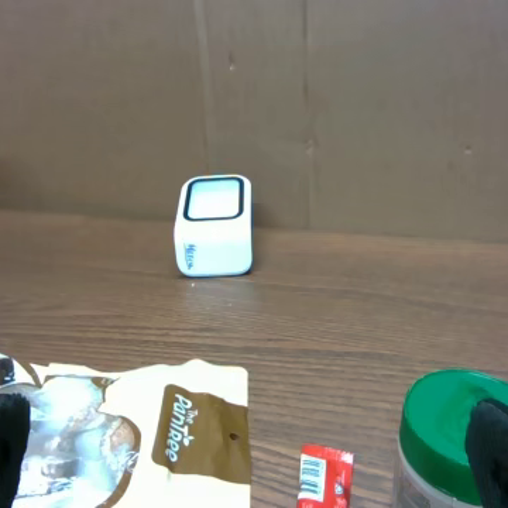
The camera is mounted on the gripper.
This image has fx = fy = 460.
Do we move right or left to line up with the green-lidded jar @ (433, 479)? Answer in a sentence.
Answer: Aligning the TCP with the green-lidded jar @ (433, 479) requires a shift to the right.
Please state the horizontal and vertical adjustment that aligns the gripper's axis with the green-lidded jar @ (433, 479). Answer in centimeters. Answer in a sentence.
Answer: The alignment correction needed for the green-lidded jar @ (433, 479) in the tool frame is 7.8 centimeters right and 9.7 centimeters down.
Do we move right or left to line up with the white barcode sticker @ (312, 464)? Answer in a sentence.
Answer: Aligning the TCP with the white barcode sticker @ (312, 464) requires a shift to the right.
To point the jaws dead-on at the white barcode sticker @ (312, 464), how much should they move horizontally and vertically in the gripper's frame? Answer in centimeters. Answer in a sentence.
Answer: In the gripper frame, pointing the fingers straight at the white barcode sticker @ (312, 464) calls for a shift of 3.9 centimeters right and 17.2 centimeters down.
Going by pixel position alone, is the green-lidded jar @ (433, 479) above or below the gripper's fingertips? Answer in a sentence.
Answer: In the 2D image, the green-lidded jar @ (433, 479) is below the gripper's fingertips.
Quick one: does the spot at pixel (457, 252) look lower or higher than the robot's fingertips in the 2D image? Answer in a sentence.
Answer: The spot at pixel (457, 252) is higher in the 2D image.
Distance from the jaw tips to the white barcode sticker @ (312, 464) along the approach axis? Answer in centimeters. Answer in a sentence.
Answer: The forward distance from the fingertips along the tool axis to the white barcode sticker @ (312, 464) is 13.6 centimeters.
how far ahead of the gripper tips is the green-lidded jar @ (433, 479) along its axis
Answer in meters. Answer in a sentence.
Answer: The fingertips would draw even with the green-lidded jar @ (433, 479) after a forward move of 0.064 meters.
